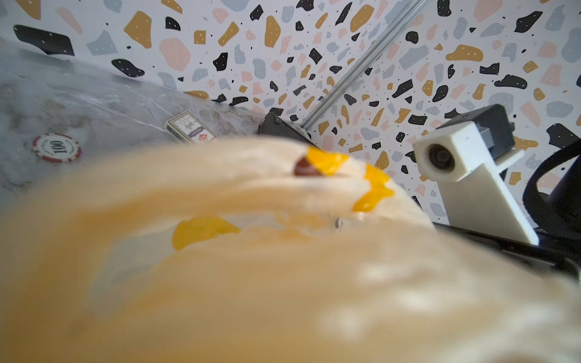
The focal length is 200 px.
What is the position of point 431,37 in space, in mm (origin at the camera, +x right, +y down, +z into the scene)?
(397, -389, 558)

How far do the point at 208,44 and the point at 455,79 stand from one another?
2.022 ft

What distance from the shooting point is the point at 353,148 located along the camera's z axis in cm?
71.9

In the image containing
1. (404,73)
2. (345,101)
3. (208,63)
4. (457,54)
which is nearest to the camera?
(208,63)

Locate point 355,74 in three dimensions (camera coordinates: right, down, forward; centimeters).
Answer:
(22.4, -35.1, 66.7)

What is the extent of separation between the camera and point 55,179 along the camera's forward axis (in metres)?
0.233

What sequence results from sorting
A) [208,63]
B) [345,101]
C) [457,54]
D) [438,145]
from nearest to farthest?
[438,145], [208,63], [457,54], [345,101]

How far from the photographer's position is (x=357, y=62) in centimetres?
65.7

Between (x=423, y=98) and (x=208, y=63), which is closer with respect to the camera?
(x=208, y=63)

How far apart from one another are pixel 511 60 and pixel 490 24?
3.77 inches

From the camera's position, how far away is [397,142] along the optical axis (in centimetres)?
63.5

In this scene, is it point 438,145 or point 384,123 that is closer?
point 438,145

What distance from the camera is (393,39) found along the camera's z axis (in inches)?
24.16

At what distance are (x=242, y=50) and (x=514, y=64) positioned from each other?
0.623 meters

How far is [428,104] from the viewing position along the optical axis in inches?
22.74

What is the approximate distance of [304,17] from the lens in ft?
1.500

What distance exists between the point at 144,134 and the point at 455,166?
15.98 inches

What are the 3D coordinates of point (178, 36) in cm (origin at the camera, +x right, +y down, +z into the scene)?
(-20.2, -26.5, 37.8)

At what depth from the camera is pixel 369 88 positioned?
671mm

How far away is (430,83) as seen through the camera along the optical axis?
0.571 m

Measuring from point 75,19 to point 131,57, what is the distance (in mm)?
77

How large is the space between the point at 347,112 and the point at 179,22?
54.4 centimetres

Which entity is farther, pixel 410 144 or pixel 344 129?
pixel 344 129
